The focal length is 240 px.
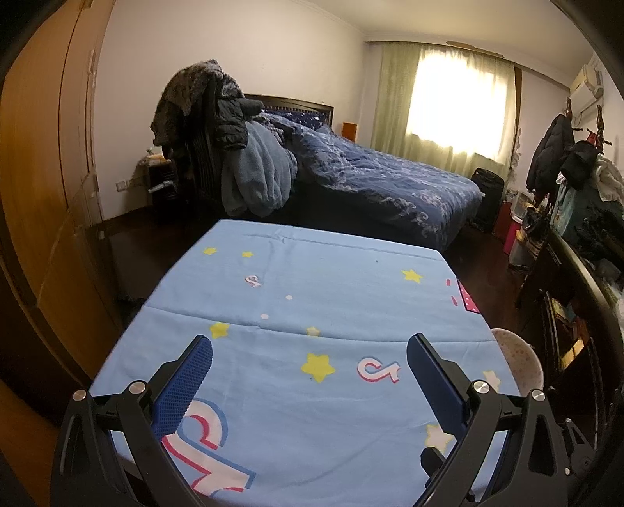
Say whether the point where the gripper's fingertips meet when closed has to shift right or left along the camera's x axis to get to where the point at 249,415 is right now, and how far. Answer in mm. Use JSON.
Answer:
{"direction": "left", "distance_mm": 58}

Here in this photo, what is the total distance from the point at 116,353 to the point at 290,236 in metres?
0.410

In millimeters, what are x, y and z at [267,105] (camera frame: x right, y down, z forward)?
(-423, -1706, 2059)

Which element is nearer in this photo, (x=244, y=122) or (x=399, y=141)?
(x=244, y=122)

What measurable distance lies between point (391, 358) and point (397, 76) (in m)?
3.833

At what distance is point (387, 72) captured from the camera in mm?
2524

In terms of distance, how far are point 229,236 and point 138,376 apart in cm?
35.7

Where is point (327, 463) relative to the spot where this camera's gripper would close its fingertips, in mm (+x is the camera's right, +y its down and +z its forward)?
(18, 145, 35)

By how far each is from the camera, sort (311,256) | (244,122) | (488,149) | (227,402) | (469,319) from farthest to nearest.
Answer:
(488,149)
(244,122)
(311,256)
(469,319)
(227,402)

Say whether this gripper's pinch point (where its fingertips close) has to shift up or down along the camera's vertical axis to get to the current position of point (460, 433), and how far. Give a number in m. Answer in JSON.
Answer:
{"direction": "down", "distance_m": 0.017}

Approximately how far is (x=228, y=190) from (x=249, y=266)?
47.7cm

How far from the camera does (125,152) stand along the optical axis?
1375mm

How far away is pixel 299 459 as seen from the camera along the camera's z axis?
168 millimetres

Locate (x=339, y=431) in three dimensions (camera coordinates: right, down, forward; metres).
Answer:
(0.030, 0.161, 0.194)

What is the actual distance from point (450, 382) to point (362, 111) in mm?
4002

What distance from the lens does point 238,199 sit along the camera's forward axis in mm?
786

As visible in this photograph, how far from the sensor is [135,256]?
1283 mm

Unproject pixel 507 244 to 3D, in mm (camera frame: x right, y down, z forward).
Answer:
(2148, -258, 1901)

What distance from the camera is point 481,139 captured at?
6.988 ft

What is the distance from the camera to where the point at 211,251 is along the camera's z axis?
0.445 m

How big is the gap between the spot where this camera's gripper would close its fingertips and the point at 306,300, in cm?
22.7

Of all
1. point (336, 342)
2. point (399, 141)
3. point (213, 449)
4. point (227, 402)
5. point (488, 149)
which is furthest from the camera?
point (399, 141)

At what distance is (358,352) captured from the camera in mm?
283

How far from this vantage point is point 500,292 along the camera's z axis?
1331 mm

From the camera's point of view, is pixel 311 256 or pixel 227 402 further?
pixel 311 256

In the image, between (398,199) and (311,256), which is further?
(398,199)

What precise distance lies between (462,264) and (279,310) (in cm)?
178.5
